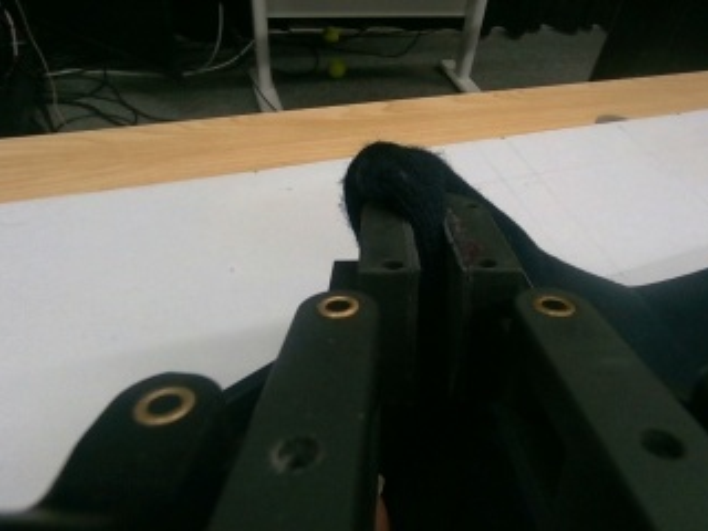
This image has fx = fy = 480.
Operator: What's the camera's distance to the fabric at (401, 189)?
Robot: Roughly 10.6 centimetres
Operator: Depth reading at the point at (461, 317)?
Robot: Roughly 8.8 centimetres
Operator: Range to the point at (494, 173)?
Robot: Roughly 35.3 centimetres
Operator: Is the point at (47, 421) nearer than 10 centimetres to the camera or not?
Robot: No
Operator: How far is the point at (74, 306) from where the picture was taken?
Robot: Roughly 25.5 centimetres
